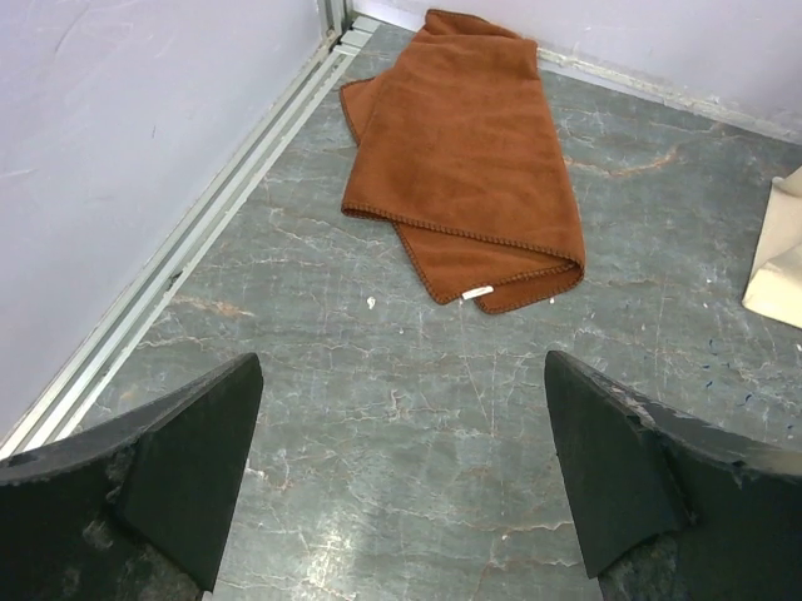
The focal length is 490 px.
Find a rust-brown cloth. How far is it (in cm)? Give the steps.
Position in the image: (470, 163)
Endpoints: (345, 192), (558, 138)
Size in the image = √((558 - 345)² + (192 - 138)²) = 220 px
Real size ≈ 20.4 cm
Distance from the camera = focal length · real size / size in the image = 490 · 20.4 / 220 = 45.4 cm
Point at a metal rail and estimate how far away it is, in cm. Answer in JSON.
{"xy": [188, 263], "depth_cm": 41.1}
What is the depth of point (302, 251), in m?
0.412
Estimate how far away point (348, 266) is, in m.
0.405
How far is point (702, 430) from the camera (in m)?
0.088
